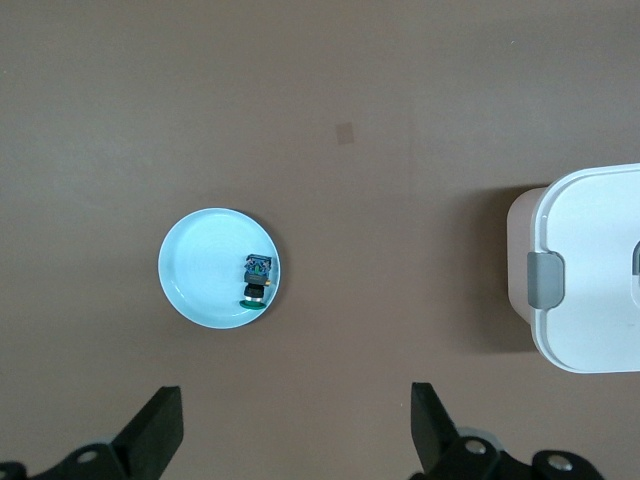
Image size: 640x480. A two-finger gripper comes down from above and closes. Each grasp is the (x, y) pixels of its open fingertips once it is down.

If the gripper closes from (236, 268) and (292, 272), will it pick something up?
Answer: Yes

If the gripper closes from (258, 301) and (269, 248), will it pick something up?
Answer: No

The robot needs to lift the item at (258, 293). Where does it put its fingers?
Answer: [[238, 293], [259, 322]]

